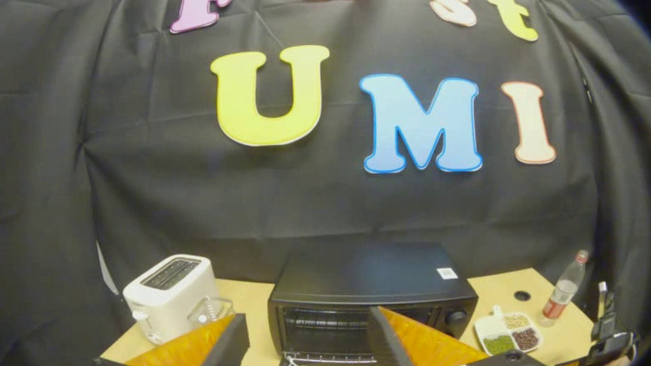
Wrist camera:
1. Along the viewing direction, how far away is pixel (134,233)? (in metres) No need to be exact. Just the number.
0.71
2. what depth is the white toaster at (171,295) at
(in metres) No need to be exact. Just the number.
0.40
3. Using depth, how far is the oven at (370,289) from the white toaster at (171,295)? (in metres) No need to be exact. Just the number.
0.37
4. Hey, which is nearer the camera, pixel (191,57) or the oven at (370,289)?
oven at (370,289)
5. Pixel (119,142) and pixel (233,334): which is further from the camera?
pixel (119,142)
